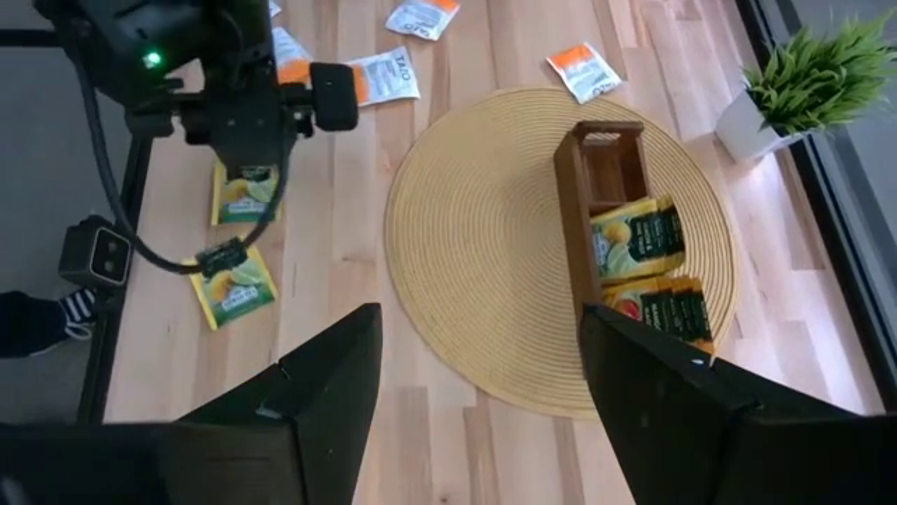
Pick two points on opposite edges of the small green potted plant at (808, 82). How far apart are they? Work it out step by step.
Real size: about 9.1 cm
Edge pixels: (792, 39), (826, 127)
Size in the image = sqrt((826 - 792)^2 + (127 - 39)^2) = 94 px
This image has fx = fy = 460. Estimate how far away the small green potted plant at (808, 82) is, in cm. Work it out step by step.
Depth = focal length * real size / size in the image = 460 * 9.1 / 94 = 44.5 cm
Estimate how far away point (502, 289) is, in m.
0.449
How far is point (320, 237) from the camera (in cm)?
45.2
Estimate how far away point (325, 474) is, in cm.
6.7
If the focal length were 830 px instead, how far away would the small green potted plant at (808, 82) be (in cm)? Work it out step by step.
Depth = focal length * real size / size in the image = 830 * 9.1 / 94 = 80.4 cm
